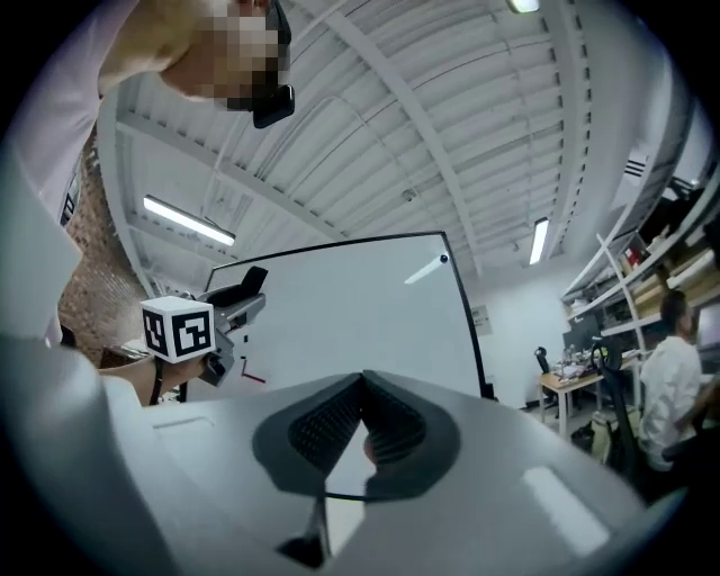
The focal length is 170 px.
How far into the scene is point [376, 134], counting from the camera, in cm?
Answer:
118.2 centimetres
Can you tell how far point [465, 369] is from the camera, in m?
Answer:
0.417 metres
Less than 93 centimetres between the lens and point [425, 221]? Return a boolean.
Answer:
False
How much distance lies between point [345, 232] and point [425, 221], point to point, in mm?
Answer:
1127 millimetres
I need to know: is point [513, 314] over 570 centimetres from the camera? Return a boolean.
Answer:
False
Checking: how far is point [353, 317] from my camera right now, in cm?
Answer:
54.2 centimetres
